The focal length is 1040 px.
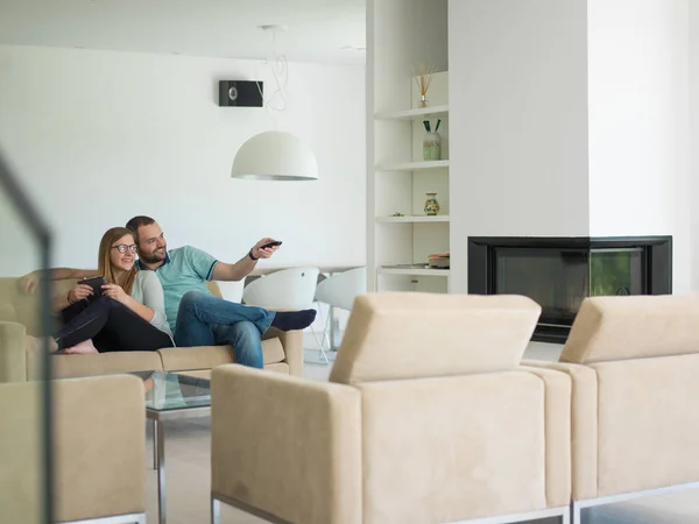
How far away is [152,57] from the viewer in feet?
30.9

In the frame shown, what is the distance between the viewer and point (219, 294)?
628 centimetres

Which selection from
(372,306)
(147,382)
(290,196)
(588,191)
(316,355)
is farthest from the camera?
(290,196)

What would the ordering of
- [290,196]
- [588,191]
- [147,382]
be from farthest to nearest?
[290,196]
[588,191]
[147,382]

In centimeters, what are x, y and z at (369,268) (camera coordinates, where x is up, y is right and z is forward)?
(-4, 14, 707)

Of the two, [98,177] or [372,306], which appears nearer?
[372,306]

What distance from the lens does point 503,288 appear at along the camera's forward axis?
259 inches

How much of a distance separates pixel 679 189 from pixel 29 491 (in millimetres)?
5414

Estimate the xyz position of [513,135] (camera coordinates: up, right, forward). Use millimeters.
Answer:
(759, 983, 6262)

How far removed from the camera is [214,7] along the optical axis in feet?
24.1

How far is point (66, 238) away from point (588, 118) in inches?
201

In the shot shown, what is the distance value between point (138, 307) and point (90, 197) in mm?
4243

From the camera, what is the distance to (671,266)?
6.28m

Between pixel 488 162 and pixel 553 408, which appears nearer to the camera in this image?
pixel 553 408

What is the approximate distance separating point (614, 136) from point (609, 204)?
0.39 m

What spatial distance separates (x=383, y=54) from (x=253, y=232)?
3430 mm

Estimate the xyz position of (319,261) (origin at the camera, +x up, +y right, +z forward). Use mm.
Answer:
(6, -293, 10297)

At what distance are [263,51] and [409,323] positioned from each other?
6.98m

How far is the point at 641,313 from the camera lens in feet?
10.5

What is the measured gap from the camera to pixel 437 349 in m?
2.90

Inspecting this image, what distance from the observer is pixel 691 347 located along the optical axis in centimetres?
340

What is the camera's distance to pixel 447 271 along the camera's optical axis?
6.72m

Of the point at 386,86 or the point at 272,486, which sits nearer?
the point at 272,486
